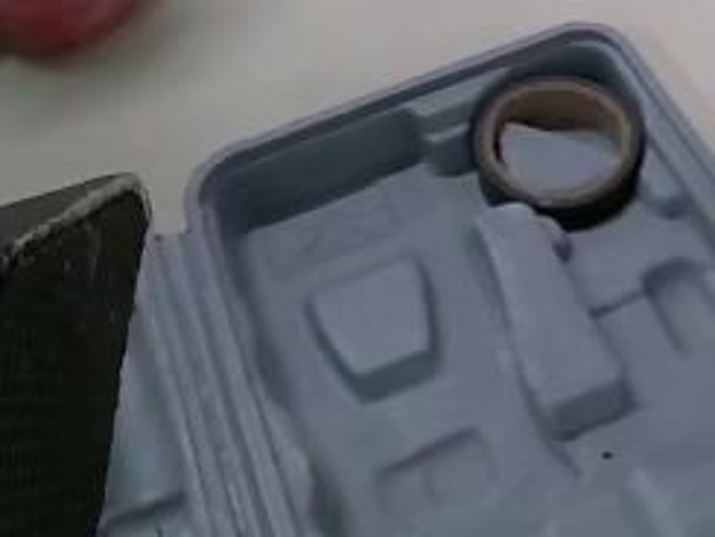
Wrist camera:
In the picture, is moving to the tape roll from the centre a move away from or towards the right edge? towards
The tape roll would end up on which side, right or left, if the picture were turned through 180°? left
